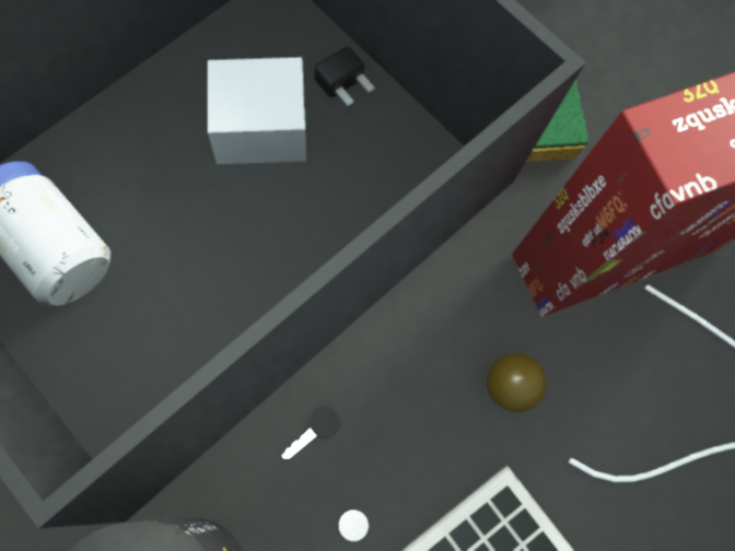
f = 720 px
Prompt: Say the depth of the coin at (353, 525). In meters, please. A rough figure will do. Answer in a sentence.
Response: Measured from the camera, the coin at (353, 525) is 0.52 m away.

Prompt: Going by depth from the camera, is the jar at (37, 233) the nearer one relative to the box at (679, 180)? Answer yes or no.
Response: no

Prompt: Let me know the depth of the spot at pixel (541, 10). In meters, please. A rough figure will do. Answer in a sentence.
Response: The distance from the camera to the spot at pixel (541, 10) is 0.66 m.

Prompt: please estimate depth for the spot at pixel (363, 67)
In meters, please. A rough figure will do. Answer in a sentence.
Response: By my estimate, the spot at pixel (363, 67) is 0.61 m from the camera.

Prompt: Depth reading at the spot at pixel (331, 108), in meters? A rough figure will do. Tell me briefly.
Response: The depth of the spot at pixel (331, 108) is 0.62 m.

